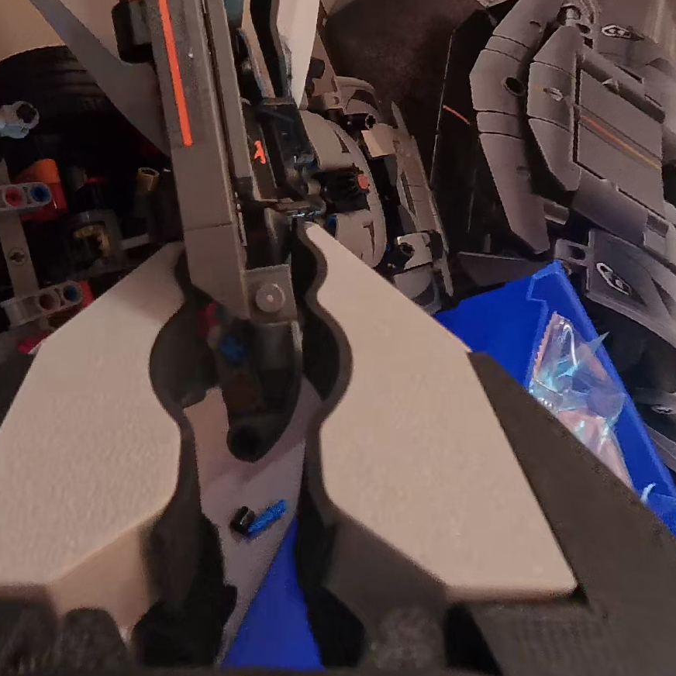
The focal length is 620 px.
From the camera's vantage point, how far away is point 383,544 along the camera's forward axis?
0.070 metres

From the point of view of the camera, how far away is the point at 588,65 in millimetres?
328

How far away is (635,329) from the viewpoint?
372 millimetres

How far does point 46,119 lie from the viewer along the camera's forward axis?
0.174 metres

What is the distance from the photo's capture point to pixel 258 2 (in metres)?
0.137

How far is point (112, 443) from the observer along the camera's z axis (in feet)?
0.250

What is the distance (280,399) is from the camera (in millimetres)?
103

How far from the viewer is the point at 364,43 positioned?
1.237 feet

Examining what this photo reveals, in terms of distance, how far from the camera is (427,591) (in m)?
0.068
